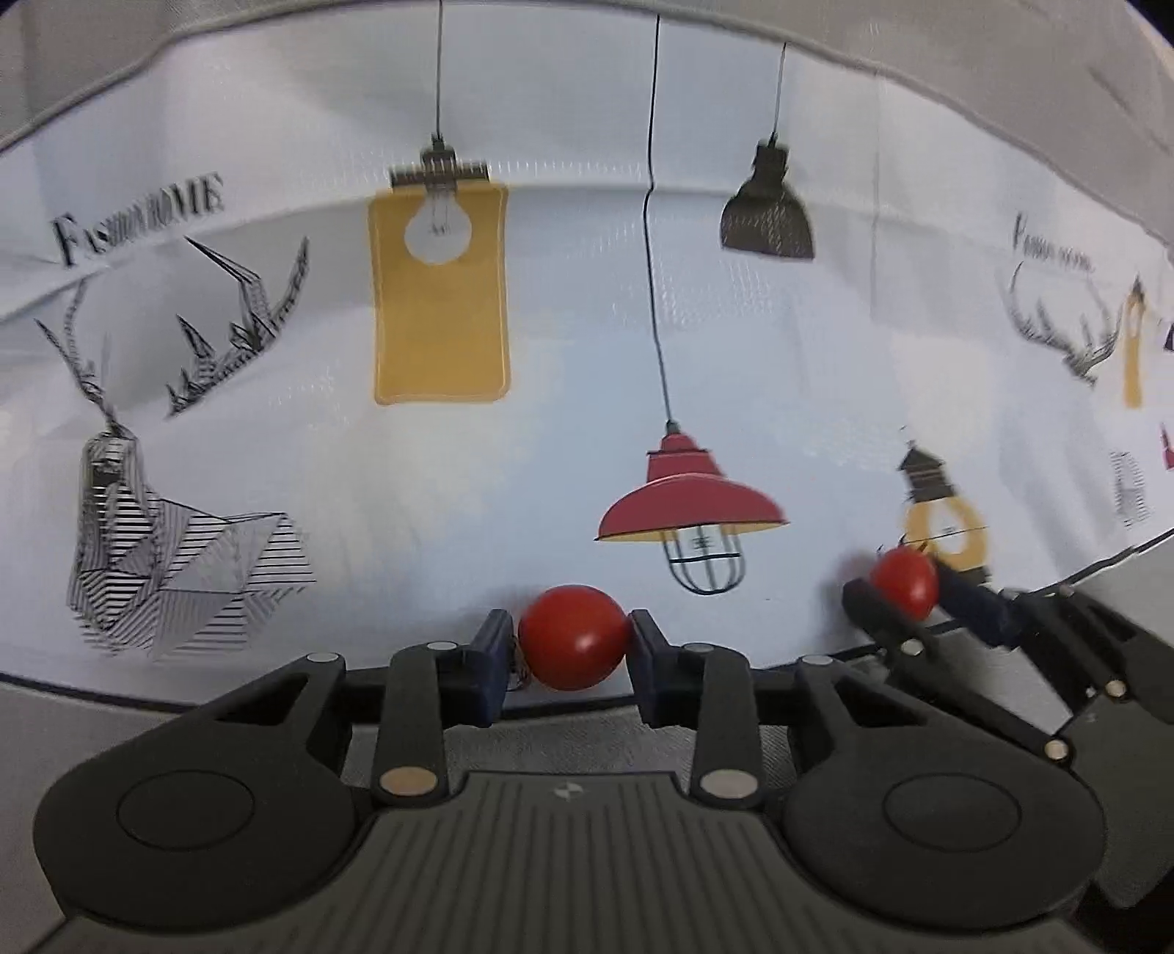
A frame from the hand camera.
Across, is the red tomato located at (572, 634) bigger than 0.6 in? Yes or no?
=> yes
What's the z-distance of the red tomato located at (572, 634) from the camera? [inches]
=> In camera coordinates, the red tomato located at (572, 634) has a depth of 5.4 in.
